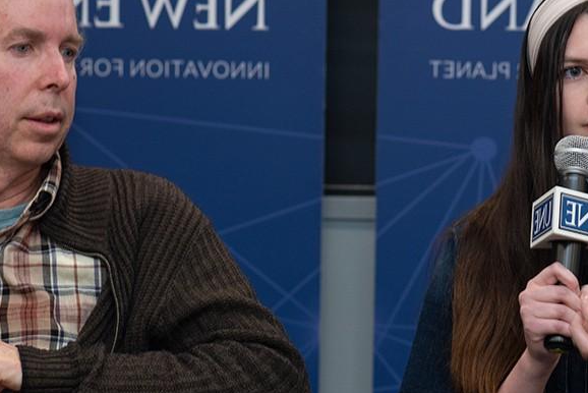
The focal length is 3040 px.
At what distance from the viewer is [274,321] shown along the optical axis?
5.61 m

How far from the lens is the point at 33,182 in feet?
19.6

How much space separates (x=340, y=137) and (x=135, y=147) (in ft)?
1.94

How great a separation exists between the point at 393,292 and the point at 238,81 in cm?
68

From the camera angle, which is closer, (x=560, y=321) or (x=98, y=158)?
(x=560, y=321)

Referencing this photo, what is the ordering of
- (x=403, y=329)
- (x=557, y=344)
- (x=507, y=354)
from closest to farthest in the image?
(x=557, y=344), (x=507, y=354), (x=403, y=329)

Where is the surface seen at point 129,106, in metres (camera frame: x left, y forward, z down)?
(0.43, 7.99, -0.24)

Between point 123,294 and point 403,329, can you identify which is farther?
point 403,329

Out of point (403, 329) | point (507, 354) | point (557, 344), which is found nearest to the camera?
point (557, 344)

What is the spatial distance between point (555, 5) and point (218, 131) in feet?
9.10

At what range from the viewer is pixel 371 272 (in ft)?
26.8

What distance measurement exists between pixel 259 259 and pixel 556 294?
370 cm

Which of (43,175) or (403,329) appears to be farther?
(403,329)

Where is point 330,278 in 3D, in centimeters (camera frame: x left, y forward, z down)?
(-10, 817, 22)

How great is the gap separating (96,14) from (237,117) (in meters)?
0.46

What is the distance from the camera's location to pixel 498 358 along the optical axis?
5150 mm

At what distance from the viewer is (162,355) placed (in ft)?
17.8

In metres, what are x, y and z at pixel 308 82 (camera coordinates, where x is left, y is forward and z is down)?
(-0.04, 7.88, -0.29)

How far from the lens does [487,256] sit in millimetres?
5340

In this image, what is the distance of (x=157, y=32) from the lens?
798 centimetres

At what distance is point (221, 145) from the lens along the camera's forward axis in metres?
7.95

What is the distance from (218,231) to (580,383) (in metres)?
2.94

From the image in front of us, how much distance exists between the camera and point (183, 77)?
7.97 meters
